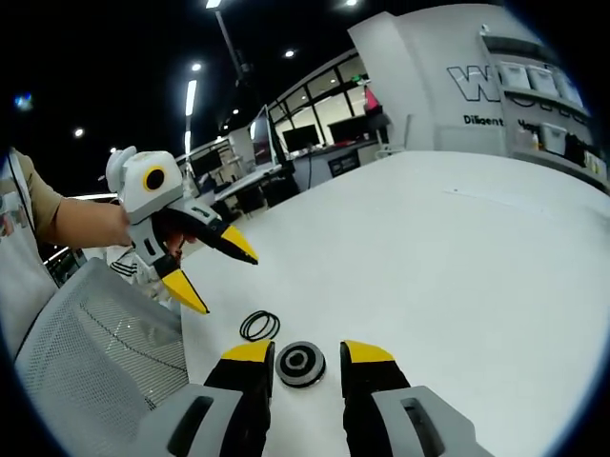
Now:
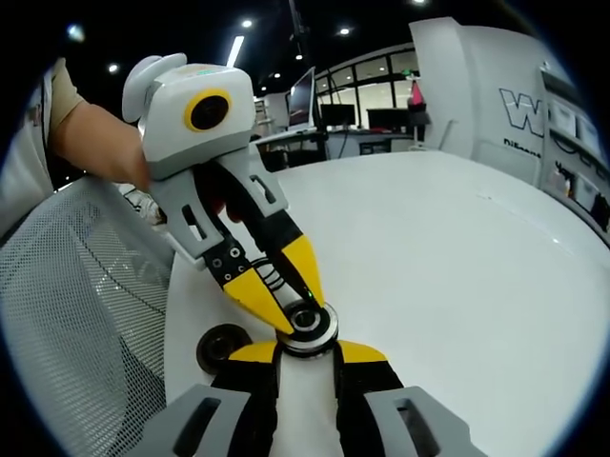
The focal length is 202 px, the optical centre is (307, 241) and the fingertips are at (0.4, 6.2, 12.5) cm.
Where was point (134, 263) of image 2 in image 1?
[142, 327]
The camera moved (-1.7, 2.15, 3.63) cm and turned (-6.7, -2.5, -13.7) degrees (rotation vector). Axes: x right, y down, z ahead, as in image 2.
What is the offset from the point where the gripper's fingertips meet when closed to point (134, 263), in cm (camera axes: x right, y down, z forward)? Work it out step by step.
Same point in image 1: (142, 327)
Lens distortion: too large to triangulate
Estimated depth ≈ 20.8 cm
Right of the camera ≈ -24.6 cm
Down from the camera ≈ 3.1 cm
From the fingertips = (right, down, depth) - fingertips = (-24.6, 3.1, 20.8) - (0.4, 6.2, 12.5) = (-25.0, -3.1, 8.3) cm
If I closed now, would that point be between the fingertips? no
